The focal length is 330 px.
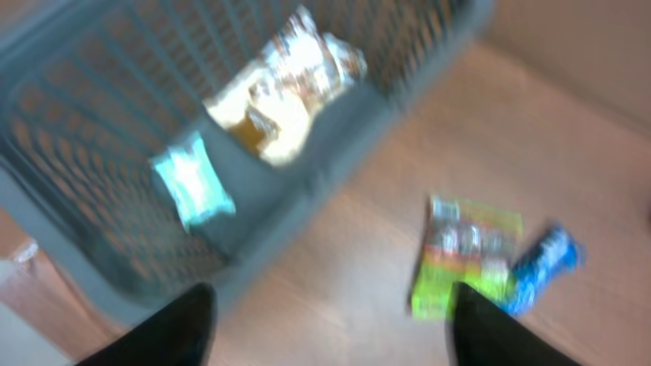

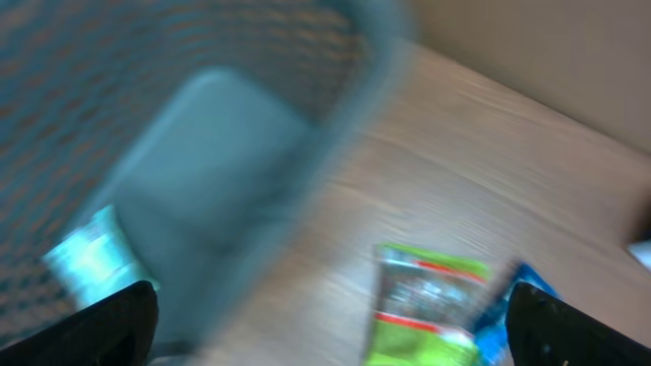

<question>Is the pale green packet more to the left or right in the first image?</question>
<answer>left</answer>
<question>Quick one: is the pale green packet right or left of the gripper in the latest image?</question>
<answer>right</answer>
